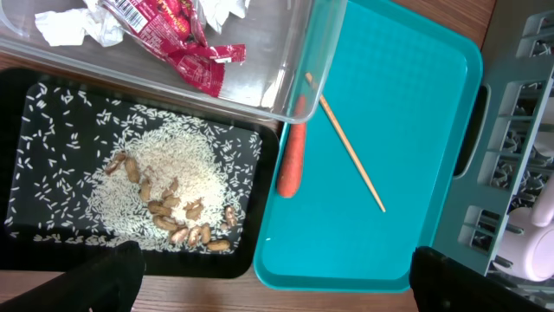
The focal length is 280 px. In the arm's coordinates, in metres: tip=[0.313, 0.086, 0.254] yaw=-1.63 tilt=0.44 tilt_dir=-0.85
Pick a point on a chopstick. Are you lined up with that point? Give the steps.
Chopstick: at (308, 74)
Where the gripper would land: (208, 153)
Gap right in the picture ≈ 0.103 m
Gap up in the picture ≈ 0.090 m
Picture right, in the arm's axes = (cos(yaw), sin(yaw)) = (cos(-1.63), sin(-1.63)) = (-0.059, -0.998)
Picture up, in the arm's axes = (-sin(yaw), cos(yaw)) = (0.998, -0.059)
Move = gap right × picture right + gap up × picture up = 0.103 × (-0.059, -0.998) + 0.090 × (0.998, -0.059) = (0.084, -0.108) m
Goal = tip + move = (0.313, 0.086) + (0.084, -0.108) = (0.397, -0.022) m
Distance to move = √(0.084² + (-0.108)²) = 0.137 m
Lined up (within 0.02 m)? 0.137 ≥ 0.02, so no
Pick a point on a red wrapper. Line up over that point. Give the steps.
Red wrapper: at (162, 22)
Where the gripper would land: (208, 153)
Gap right in the picture ≈ -0.044 m
Gap up in the picture ≈ 0.134 m
Picture right, in the arm's axes = (cos(yaw), sin(yaw)) = (cos(-1.63), sin(-1.63)) = (-0.059, -0.998)
Picture up, in the arm's axes = (-sin(yaw), cos(yaw)) = (0.998, -0.059)
Move = gap right × picture right + gap up × picture up = -0.044 × (-0.059, -0.998) + 0.134 × (0.998, -0.059) = (0.136, 0.036) m
Goal = tip + move = (0.313, 0.086) + (0.136, 0.036) = (0.449, 0.122) m
Distance to move = √(0.136² + 0.036²) = 0.141 m
Already lined up (within 0.02 m)? 0.141 ≥ 0.02, so no
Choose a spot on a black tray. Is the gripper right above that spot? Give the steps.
Black tray: at (28, 255)
Where the gripper would land: (208, 153)
Gap right in the picture ≈ -0.186 m
Gap up in the picture ≈ -0.101 m
Picture right, in the arm's axes = (cos(yaw), sin(yaw)) = (cos(-1.63), sin(-1.63)) = (-0.059, -0.998)
Picture up, in the arm's axes = (-sin(yaw), cos(yaw)) = (0.998, -0.059)
Move = gap right × picture right + gap up × picture up = -0.186 × (-0.059, -0.998) + (-0.101) × (0.998, -0.059) = (-0.090, 0.192) m
Goal = tip + move = (0.313, 0.086) + (-0.090, 0.192) = (0.223, 0.278) m
Distance to move = √((-0.090)² + 0.192²) = 0.212 m
Lined up (within 0.02 m)? 0.212 ≥ 0.02, so no
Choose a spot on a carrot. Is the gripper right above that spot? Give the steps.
Carrot: at (289, 180)
Where the gripper would land: (208, 153)
Gap right in the picture ≈ 0.096 m
Gap up in the picture ≈ -0.034 m
Picture right, in the arm's axes = (cos(yaw), sin(yaw)) = (cos(-1.63), sin(-1.63)) = (-0.059, -0.998)
Picture up, in the arm's axes = (-sin(yaw), cos(yaw)) = (0.998, -0.059)
Move = gap right × picture right + gap up × picture up = 0.096 × (-0.059, -0.998) + (-0.034) × (0.998, -0.059) = (-0.040, -0.094) m
Goal = tip + move = (0.313, 0.086) + (-0.040, -0.094) = (0.273, -0.008) m
Distance to move = √((-0.040)² + (-0.094)²) = 0.102 m
Lined up (within 0.02 m)? 0.102 ≥ 0.02, so no
